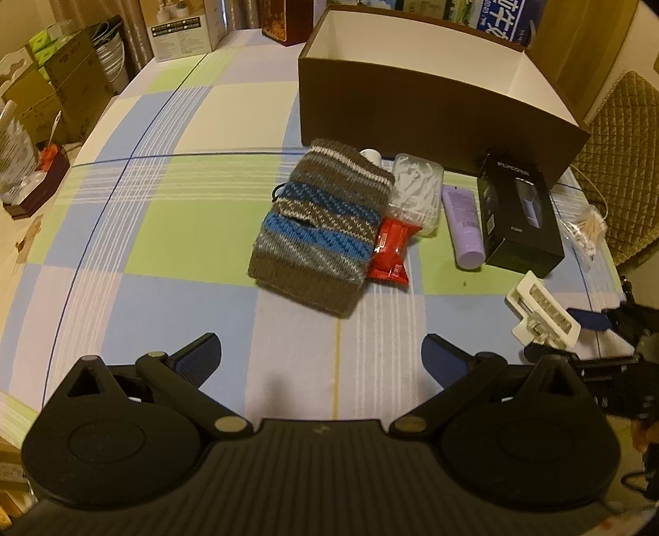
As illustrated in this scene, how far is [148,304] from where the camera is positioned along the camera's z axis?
254 millimetres

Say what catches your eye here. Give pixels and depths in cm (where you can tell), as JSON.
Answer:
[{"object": "quilted chair", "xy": [630, 164]}, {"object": "pouch", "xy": [321, 224], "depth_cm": 24.6}]

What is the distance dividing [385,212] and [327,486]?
9.44 inches

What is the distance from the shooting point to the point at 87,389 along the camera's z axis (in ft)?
0.221

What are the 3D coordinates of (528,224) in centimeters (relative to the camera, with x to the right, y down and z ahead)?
(20.3, -3.8, 25.2)

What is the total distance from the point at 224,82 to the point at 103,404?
0.515 meters

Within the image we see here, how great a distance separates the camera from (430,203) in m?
0.291

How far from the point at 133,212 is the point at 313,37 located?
292 mm

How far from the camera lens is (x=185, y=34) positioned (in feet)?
1.455

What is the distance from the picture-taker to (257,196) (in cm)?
31.7

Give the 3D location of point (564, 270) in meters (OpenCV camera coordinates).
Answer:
(0.284, 0.009, 0.277)

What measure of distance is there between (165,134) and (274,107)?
162 millimetres

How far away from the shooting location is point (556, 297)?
261mm

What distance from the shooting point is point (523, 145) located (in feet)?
0.911

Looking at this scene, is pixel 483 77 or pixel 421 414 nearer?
pixel 421 414

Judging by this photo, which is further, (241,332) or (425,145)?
(425,145)

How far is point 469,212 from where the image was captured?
28.5cm

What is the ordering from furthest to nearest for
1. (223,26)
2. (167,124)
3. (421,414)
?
1. (223,26)
2. (167,124)
3. (421,414)
